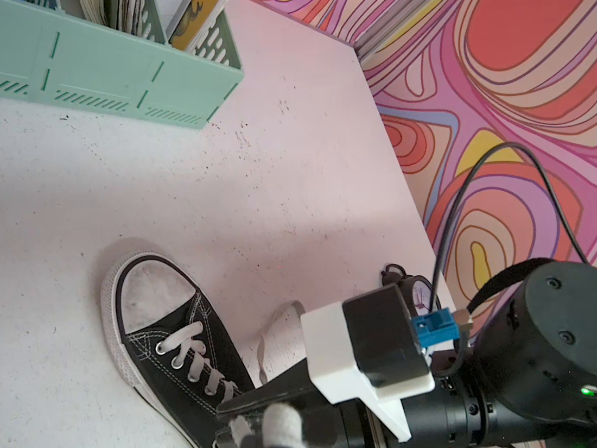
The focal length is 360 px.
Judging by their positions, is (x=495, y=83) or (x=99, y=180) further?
(x=495, y=83)

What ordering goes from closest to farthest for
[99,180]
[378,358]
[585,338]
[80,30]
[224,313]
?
[378,358], [585,338], [80,30], [99,180], [224,313]

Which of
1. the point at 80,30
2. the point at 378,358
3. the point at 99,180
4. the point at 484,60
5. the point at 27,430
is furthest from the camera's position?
the point at 484,60

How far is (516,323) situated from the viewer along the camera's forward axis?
20.2 cm

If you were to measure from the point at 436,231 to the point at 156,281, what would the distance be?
2.191 feet

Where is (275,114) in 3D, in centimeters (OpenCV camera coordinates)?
(-3.5, -14.4, 53.3)

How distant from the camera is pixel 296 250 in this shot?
454mm

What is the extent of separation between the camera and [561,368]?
0.594ft

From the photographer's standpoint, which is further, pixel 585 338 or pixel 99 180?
pixel 99 180

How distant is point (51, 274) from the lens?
253 mm

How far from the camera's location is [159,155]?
363mm

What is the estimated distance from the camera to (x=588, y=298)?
19.9 centimetres

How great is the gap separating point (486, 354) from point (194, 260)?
0.811 feet

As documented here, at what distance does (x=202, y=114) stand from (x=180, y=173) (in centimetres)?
6.5

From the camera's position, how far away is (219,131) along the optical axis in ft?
1.440

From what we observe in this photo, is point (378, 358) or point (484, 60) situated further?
point (484, 60)

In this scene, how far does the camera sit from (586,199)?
2.127 feet

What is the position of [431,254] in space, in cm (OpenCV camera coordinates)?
(24.9, 5.7, 71.9)

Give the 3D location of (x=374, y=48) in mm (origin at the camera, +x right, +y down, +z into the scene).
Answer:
(167, -371, 883)

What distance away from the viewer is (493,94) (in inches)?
28.91

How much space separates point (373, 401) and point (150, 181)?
27.6 centimetres

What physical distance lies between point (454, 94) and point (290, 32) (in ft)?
1.151
